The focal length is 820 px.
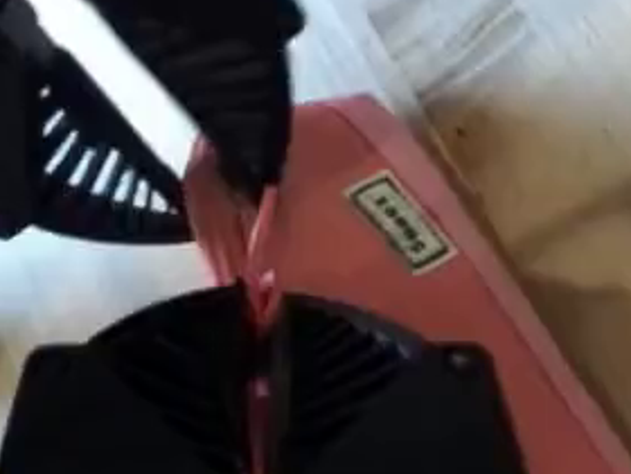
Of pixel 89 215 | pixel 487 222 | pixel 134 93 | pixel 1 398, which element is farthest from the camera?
pixel 1 398

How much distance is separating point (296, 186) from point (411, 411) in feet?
0.386

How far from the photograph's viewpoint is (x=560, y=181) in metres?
0.289

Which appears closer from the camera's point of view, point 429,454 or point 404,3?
point 429,454

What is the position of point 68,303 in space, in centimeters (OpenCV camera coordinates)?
(-11.6, 3.1, 37.9)

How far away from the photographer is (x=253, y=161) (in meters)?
0.222

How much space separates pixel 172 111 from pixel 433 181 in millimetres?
139

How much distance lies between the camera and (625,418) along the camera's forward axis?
283 millimetres

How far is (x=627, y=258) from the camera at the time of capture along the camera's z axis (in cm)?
28.2

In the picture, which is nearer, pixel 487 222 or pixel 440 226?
pixel 440 226

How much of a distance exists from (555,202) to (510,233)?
1.8cm

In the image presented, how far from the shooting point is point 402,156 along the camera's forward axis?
260 mm

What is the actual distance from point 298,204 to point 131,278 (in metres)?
0.149

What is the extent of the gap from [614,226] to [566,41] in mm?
64

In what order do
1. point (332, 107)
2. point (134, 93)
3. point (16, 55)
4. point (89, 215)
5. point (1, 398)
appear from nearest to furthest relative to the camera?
point (16, 55)
point (89, 215)
point (332, 107)
point (134, 93)
point (1, 398)

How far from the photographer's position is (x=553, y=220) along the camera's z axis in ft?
0.954

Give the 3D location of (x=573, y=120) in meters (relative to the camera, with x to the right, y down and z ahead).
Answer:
(0.086, -0.039, 0.287)

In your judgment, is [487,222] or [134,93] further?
[134,93]

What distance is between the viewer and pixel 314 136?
0.258m

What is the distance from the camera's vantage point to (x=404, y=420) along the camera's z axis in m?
0.133

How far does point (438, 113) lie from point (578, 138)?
0.049 meters

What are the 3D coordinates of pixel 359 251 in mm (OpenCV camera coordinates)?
(12, 4, 236)

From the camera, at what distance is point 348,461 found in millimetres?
125
